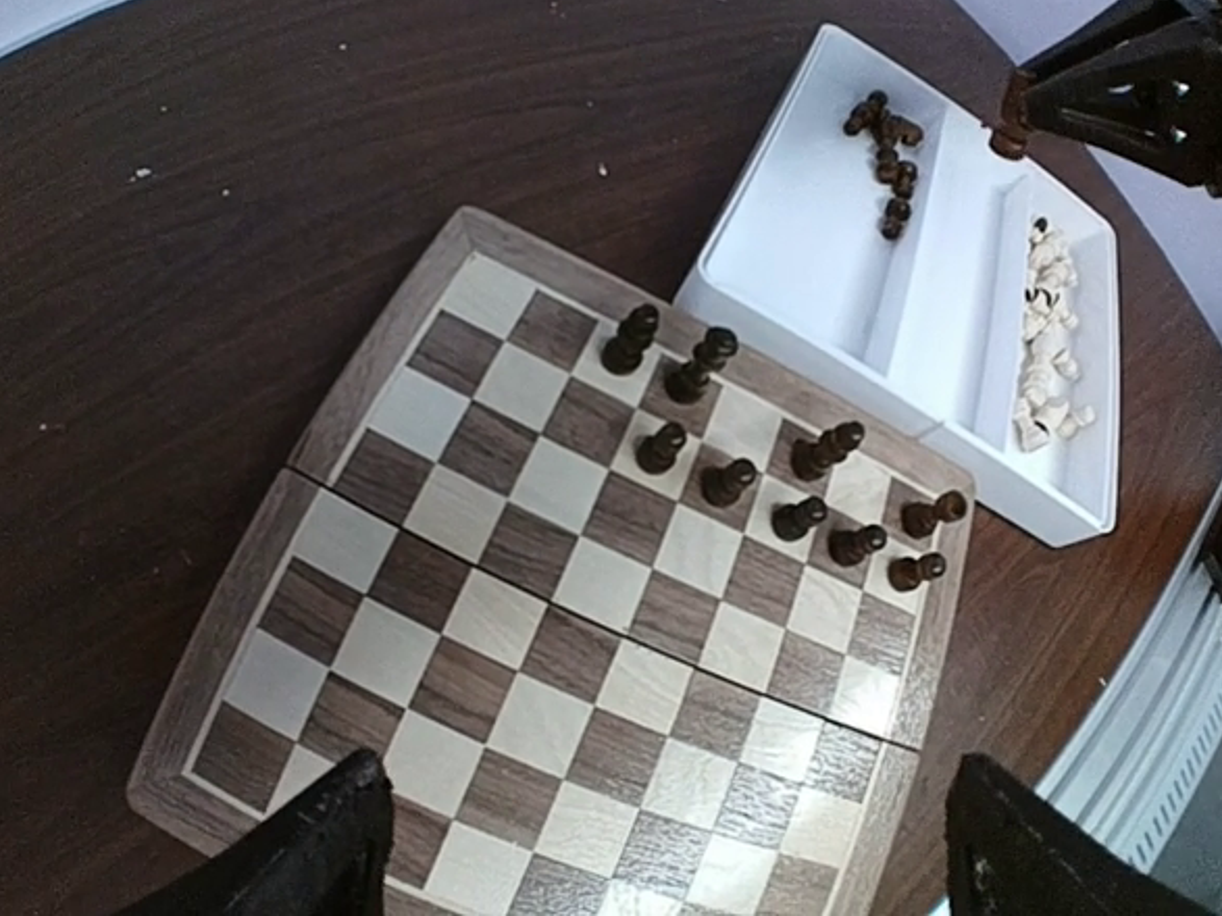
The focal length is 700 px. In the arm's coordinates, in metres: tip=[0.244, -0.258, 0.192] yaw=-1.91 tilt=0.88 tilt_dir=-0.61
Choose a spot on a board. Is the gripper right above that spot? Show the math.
Board: pixel (633, 702)
Where the gripper would land: (535, 752)
Gap right in the picture ≈ 0.036 m
Gap up in the picture ≈ 0.020 m
Picture right, in the arm's axes = (cos(yaw), sin(yaw)) = (cos(-1.91), sin(-1.91)) = (-0.333, -0.943)
Picture up, in the arm's axes = (-sin(yaw), cos(yaw)) = (0.943, -0.333)
Move = gap right · picture right + gap up · picture up = 0.036 · (-0.333, -0.943) + 0.020 · (0.943, -0.333) = (0.007, -0.041) m
Target = tip + move = (0.244, -0.258) + (0.007, -0.041) = (0.251, -0.299) m
Distance to move = √(0.007² + (-0.041)²) = 0.042 m
Lined up (within 0.02 m)? 0.042 ≥ 0.02, so no
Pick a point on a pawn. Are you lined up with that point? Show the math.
Pawn: pixel (796, 519)
Where the gripper would land: (535, 752)
Gap right in the picture ≈ 0.097 m
Gap up in the picture ≈ 0.092 m
Picture right, in the arm's axes = (cos(yaw), sin(yaw)) = (cos(-1.91), sin(-1.91)) = (-0.333, -0.943)
Picture up, in the arm's axes = (-sin(yaw), cos(yaw)) = (0.943, -0.333)
Move = gap right · picture right + gap up · picture up = 0.097 · (-0.333, -0.943) + 0.092 · (0.943, -0.333) = (0.054, -0.122) m
Target = tip + move = (0.244, -0.258) + (0.054, -0.122) = (0.298, -0.380) m
Distance to move = √(0.054² + (-0.122)²) = 0.133 m
Lined up (within 0.02 m)? 0.133 ≥ 0.02, so no
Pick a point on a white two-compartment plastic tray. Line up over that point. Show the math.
White two-compartment plastic tray: pixel (906, 327)
Where the gripper would land: (535, 752)
Gap right in the picture ≈ 0.180 m
Gap up in the picture ≈ 0.208 m
Picture right, in the arm's axes = (cos(yaw), sin(yaw)) = (cos(-1.91), sin(-1.91)) = (-0.333, -0.943)
Picture up, in the arm's axes = (-sin(yaw), cos(yaw)) = (0.943, -0.333)
Move = gap right · picture right + gap up · picture up = 0.180 · (-0.333, -0.943) + 0.208 · (0.943, -0.333) = (0.136, -0.239) m
Target = tip + move = (0.244, -0.258) + (0.136, -0.239) = (0.380, -0.497) m
Distance to move = √(0.136² + (-0.239)²) = 0.275 m
Lined up before the move (within 0.02 m)? 0.275 ≥ 0.02, so no
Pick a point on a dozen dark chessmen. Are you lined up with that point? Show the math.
Dozen dark chessmen: pixel (819, 456)
Where the gripper would land: (535, 752)
Gap right in the picture ≈ 0.109 m
Gap up in the picture ≈ 0.120 m
Picture right, in the arm's axes = (cos(yaw), sin(yaw)) = (cos(-1.91), sin(-1.91)) = (-0.333, -0.943)
Picture up, in the arm's axes = (-sin(yaw), cos(yaw)) = (0.943, -0.333)
Move = gap right · picture right + gap up · picture up = 0.109 · (-0.333, -0.943) + 0.120 · (0.943, -0.333) = (0.077, -0.143) m
Target = tip + move = (0.244, -0.258) + (0.077, -0.143) = (0.321, -0.401) m
Distance to move = √(0.077² + (-0.143)²) = 0.162 m
Lined up (within 0.02 m)? 0.162 ≥ 0.02, so no
